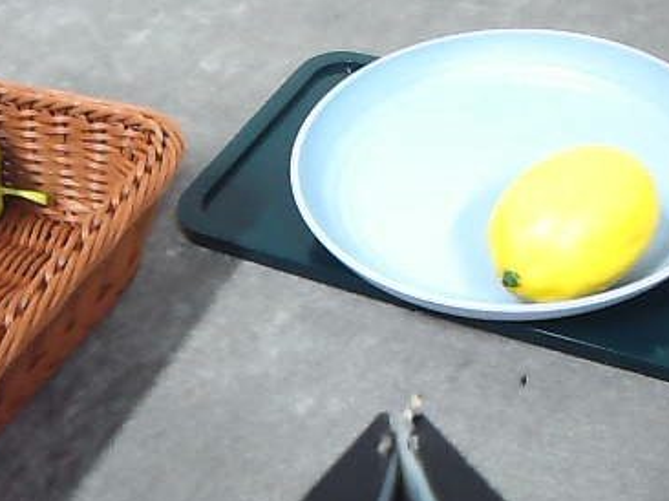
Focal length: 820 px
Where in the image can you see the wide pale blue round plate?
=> [423, 134]
